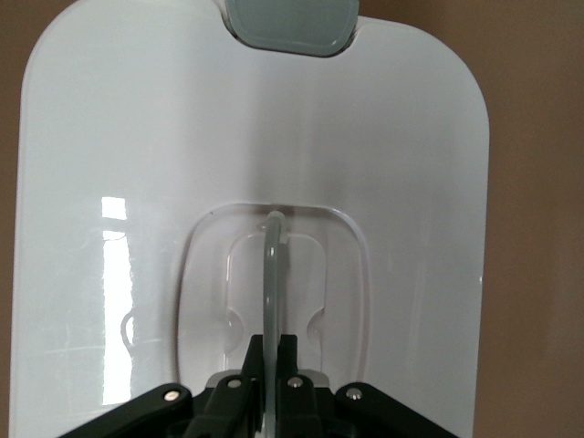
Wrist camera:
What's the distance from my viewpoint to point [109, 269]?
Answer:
Estimated at 17.7 centimeters.
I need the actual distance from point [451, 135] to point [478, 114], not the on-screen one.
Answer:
The distance is about 2.0 centimeters.
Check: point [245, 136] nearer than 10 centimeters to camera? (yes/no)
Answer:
no
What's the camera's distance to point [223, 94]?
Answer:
Close to 18.6 centimeters.
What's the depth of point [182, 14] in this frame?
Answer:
Depth: 17.9 centimeters.
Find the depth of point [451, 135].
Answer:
I'd say 20.3 centimeters.
